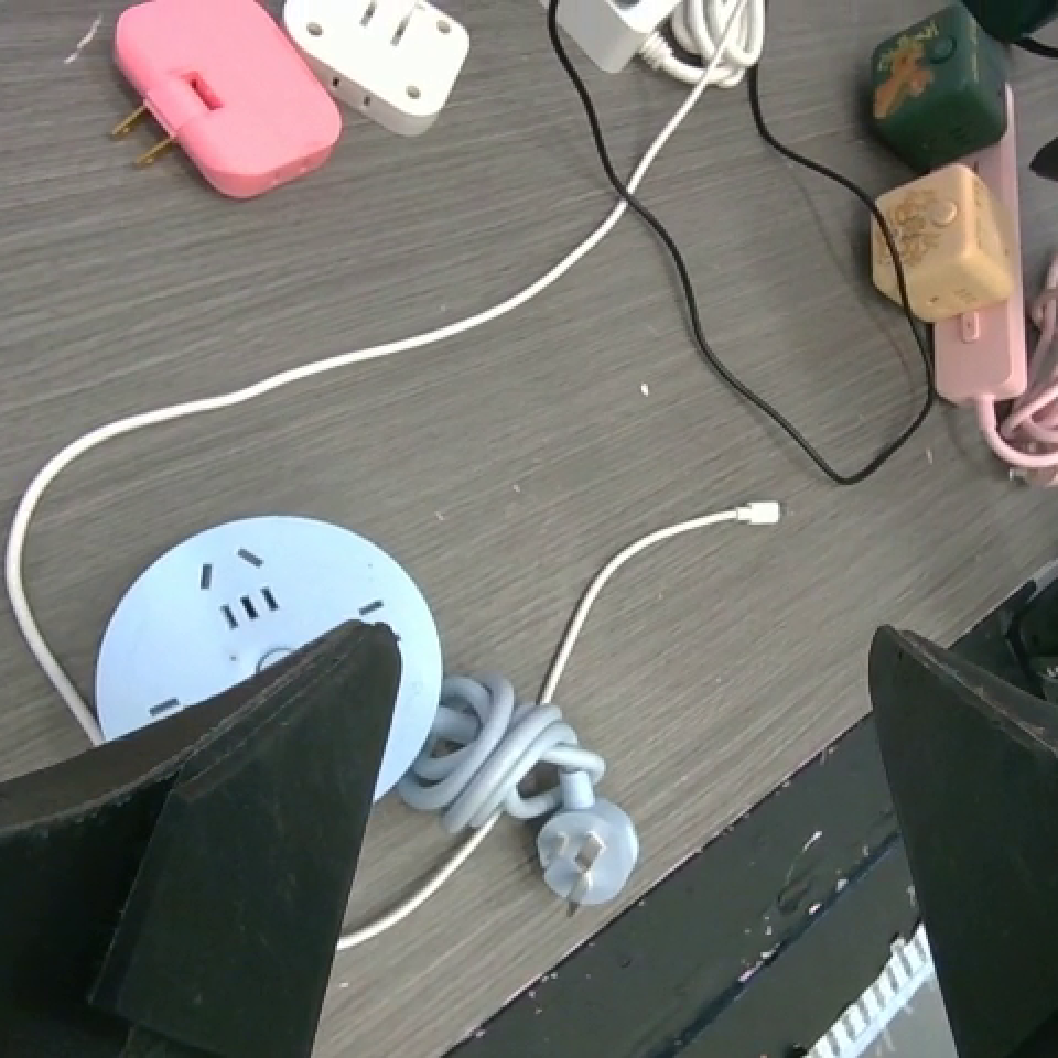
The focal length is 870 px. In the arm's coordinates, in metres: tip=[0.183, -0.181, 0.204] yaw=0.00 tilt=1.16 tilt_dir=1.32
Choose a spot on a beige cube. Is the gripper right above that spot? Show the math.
Beige cube: at (944, 214)
Spot straight below the gripper: (366, 682)
Gap right in the image ≈ 0.255 m
Gap up in the image ≈ 0.237 m
Image right, in the arm's axes = (cos(yaw), sin(yaw)) = (cos(0.00), sin(0.00)) = (1.000, 0.000)
Image up, in the arm's axes = (-sin(yaw), cos(yaw)) = (0.000, 1.000)
Move = gap right × image right + gap up × image up = 0.255 × (1.000, 0.000) + 0.237 × (0.000, 1.000) = (0.255, 0.237) m
Target = tip + move = (0.183, -0.181) + (0.255, 0.237) = (0.438, 0.056) m
Length of the move = √(0.255² + 0.237²) = 0.348 m
Lined up (within 0.02 m)? 0.348 ≥ 0.02, so no
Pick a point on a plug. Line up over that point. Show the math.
Plug: at (587, 847)
Spot straight below the gripper: (366, 682)
Gap right in the image ≈ 0.074 m
Gap up in the image ≈ -0.058 m
Image right, in the arm's axes = (cos(yaw), sin(yaw)) = (cos(0.00), sin(0.00)) = (1.000, 0.000)
Image up, in the arm's axes = (-sin(yaw), cos(yaw)) = (0.000, 1.000)
Move = gap right × image right + gap up × image up = 0.074 × (1.000, 0.000) + (-0.058) × (0.000, 1.000) = (0.074, -0.058) m
Target = tip + move = (0.183, -0.181) + (0.074, -0.058) = (0.257, -0.239) m
Length of the move = √(0.074² + (-0.058)²) = 0.094 m
Already lined up (within 0.02 m)? 0.094 ≥ 0.02, so no
